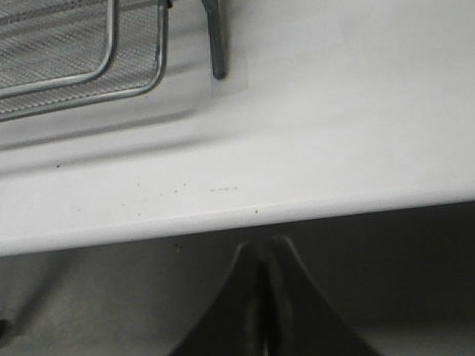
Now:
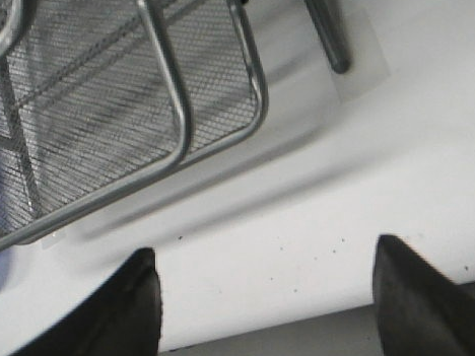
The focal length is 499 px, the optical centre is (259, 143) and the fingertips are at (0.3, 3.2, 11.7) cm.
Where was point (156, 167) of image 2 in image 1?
[71, 79]
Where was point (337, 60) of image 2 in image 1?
[218, 69]
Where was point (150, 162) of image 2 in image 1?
[66, 76]
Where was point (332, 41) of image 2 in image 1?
[218, 57]
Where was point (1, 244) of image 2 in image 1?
out of view
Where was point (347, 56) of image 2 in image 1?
[225, 69]
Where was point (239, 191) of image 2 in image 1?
[118, 140]
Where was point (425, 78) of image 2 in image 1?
[268, 95]
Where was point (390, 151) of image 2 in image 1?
[233, 134]
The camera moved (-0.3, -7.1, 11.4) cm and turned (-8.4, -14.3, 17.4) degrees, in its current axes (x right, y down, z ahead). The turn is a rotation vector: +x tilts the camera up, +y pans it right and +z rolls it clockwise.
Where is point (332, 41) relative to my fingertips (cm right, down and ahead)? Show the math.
Match in image 1: (218, 57)
Lens distortion: small
Corrected for the turn = (218, 57) rotated by (8.4, 14.3, -17.4) degrees = (306, -23)
Shift in y = -23 − 41 = -64 px
Pixels from centre = -23 − 143 = -166 px
Depth = (focal length × move down − pixels from centre × move ahead) ÷ shift = (499 × (-7.1) − (-166) × 11.4) ÷ (-64) = (-3542.9 − (-1892.4)) ÷ (-64) = -1650.5 ÷ (-64) = 25.8 cm
Right of the camera = (x − centre x) × depth ÷ focal length = (332 − 259) × 25.8 ÷ 499 = 3.8 cm
Down from the camera = (y − centre y) × depth ÷ focal length = (41 − 143) × 25.8 ÷ 499 = -5.3 cm
Offset = (right, down, depth) − fingertips = (3.8, -5.3, 25.8) − (0.3, 3.2, 11.7) = (3.5, -8.5, 14.1) cm
Between the fingers? no
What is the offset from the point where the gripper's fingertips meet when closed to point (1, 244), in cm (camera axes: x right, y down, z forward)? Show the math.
Match in image 1: out of view, so can't triangulate
Estimated depth ≈ 25.1 cm
Right of the camera ≈ -12.8 cm
Down from the camera ≈ 5.0 cm
Offset = (right, down, depth) − fingertips = (-12.8, 5.0, 25.1) − (0.3, 3.2, 11.7) = (-13.1, 1.8, 13.4) cm
Between the fingers? no
